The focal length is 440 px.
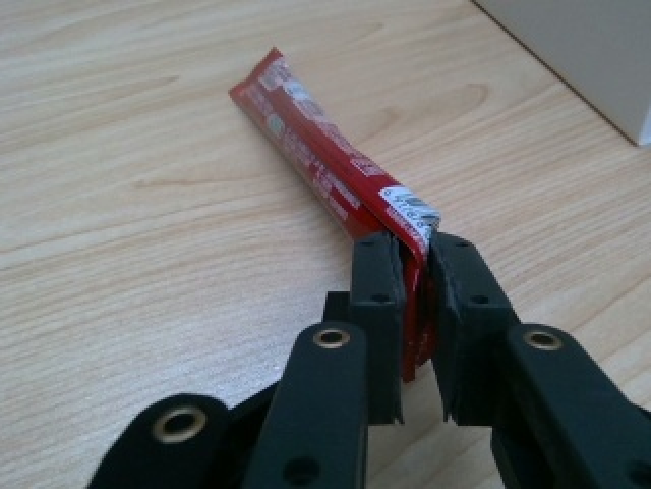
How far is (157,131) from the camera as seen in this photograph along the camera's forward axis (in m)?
0.174

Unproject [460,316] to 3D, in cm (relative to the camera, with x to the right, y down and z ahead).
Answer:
(2.4, 1.2, 7.5)

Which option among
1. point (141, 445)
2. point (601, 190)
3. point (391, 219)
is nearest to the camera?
point (141, 445)

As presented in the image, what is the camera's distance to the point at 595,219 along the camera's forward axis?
0.447 ft

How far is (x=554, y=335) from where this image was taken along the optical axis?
2.67 inches

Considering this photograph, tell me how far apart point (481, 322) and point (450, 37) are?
17.3 cm

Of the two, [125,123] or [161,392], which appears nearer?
[161,392]

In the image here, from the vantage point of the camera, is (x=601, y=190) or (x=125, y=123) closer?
(x=601, y=190)

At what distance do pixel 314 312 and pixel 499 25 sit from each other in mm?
173

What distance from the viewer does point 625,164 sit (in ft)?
0.490

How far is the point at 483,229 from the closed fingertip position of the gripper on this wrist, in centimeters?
4.1

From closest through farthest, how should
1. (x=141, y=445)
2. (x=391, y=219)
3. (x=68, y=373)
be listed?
1. (x=141, y=445)
2. (x=391, y=219)
3. (x=68, y=373)

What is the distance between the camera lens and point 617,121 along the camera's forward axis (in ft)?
0.517

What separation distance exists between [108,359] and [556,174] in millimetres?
151

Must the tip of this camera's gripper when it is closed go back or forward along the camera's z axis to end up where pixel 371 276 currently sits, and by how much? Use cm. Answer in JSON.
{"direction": "back", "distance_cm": 2.8}

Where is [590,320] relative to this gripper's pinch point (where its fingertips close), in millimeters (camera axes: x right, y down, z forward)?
(54, 14, 4)

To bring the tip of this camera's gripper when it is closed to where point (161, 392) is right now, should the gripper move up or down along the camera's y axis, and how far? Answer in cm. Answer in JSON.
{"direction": "down", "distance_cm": 3.0}

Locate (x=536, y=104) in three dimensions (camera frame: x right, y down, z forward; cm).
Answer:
(8.5, -5.6, 17.1)

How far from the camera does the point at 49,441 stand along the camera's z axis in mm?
110

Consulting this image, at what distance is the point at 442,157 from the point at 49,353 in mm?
134

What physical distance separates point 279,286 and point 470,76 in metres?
0.125

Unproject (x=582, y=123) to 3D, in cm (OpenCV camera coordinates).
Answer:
(10.1, -4.7, 16.3)

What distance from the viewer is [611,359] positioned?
0.110 metres

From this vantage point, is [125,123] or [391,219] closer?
[391,219]

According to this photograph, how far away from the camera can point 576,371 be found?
60 mm

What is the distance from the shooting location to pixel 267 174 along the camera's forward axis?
157 mm

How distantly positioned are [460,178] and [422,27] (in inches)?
3.94
